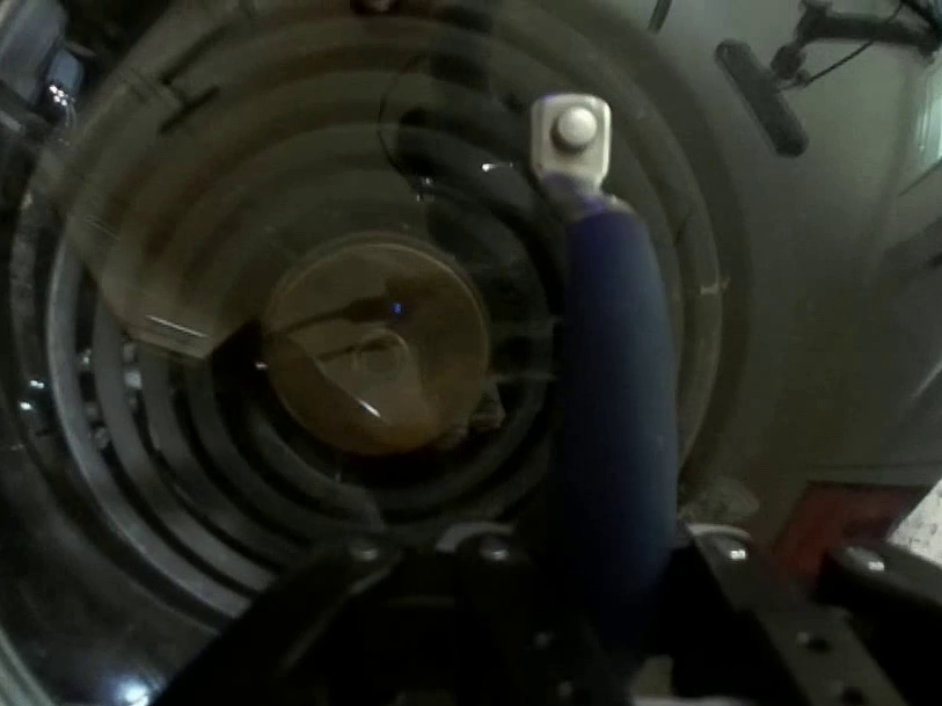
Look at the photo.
Compared with the dark blue handle, which side is the lid on in the image, left or right?
left
Imagine the robot picked up the lid and placed it at the dark blue handle. Would it have moved the object closer to the camera or farther from the camera?
closer
Can you tell me if the dark blue handle is narrow enough for a gripper that opens to 3.4 centimetres?
yes
Which way, up or down in the image, would the dark blue handle have to slide to end up at the lid?
up
